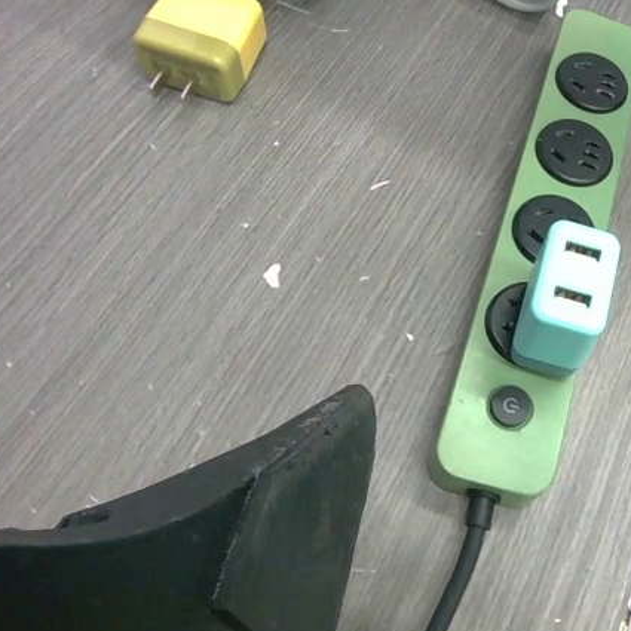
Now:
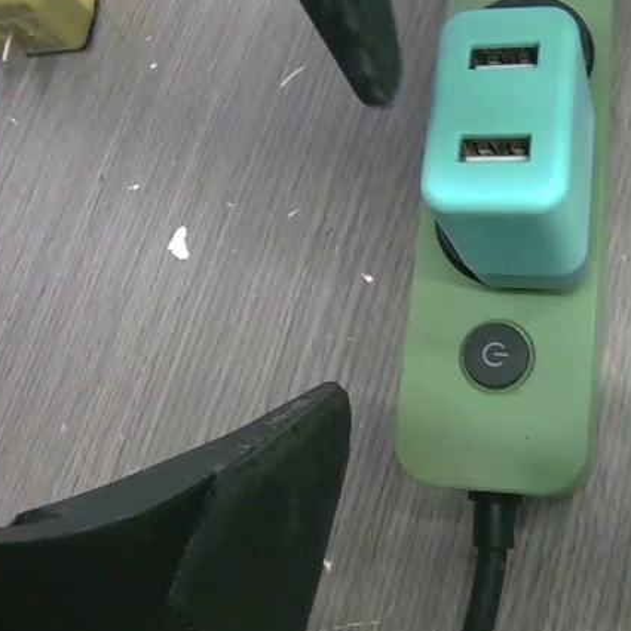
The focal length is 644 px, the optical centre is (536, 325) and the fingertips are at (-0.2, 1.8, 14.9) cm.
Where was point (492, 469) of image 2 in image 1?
[495, 473]
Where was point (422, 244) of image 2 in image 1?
[477, 328]
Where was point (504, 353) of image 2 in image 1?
[516, 406]
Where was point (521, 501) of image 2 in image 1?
[498, 502]
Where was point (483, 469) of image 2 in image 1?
[489, 472]
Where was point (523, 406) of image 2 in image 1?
[521, 440]
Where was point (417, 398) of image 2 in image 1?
[456, 421]
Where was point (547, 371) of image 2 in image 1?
[539, 423]
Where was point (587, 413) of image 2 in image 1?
[558, 452]
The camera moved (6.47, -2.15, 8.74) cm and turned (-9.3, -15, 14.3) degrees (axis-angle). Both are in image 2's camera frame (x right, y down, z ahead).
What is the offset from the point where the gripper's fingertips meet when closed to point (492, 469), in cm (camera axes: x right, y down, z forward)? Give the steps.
In image 1: (495, 473)
Lens distortion: small
Corrected for the turn = (495, 473) rotated by (9.3, 15, -14.3) degrees = (688, 353)
Shift in x = 688 - 492 = 196 px
Pixels from centre = 688 - 536 = 152 px
Depth = (focal length * move right - pixels from centre * move ahead) / shift = (644 * 6.47 - 152 * 8.74) / 196 = (4166.68 - 1328.48) / 196 = 2838.2 / 196 = 14.5 cm
Right of the camera = (x - centre x) * depth / focal length = (492 - 536) * 14.5 / 644 = -1.0 cm
Down from the camera = (y - centre y) * depth / focal length = (469 - 325) * 14.5 / 644 = 3.2 cm
Offset = (right, down, depth) - fingertips = (-1.0, 3.2, 14.5) - (-0.2, 1.8, 14.9) = (-0.8, 1.4, -0.4) cm
If I closed now, would that point be between the fingertips? yes
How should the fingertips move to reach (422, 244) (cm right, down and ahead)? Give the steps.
In image 1: (477, 328)
Lens distortion: small
Corrected for the turn = (477, 328) rotated by (9.3, 15, -14.3) degrees = (635, 216)
Shift in x = 635 - 422 = 213 px
Pixels from centre = 635 - 536 = 99 px
Depth = (focal length * move right - pixels from centre * move ahead) / shift = (644 * 6.47 - 99 * 8.74) / 213 = (4166.68 - 865.26) / 213 = 3301.42 / 213 = 15.5 cm
Right of the camera = (x - centre x) * depth / focal length = (422 - 536) * 15.5 / 644 = -2.7 cm
Down from the camera = (y - centre y) * depth / focal length = (244 - 325) * 15.5 / 644 = -1.9 cm
Offset = (right, down, depth) - fingertips = (-2.7, -1.9, 15.5) - (-0.2, 1.8, 14.9) = (-2.5, -3.7, 0.6) cm
If I closed now, would that point be between the fingertips? no
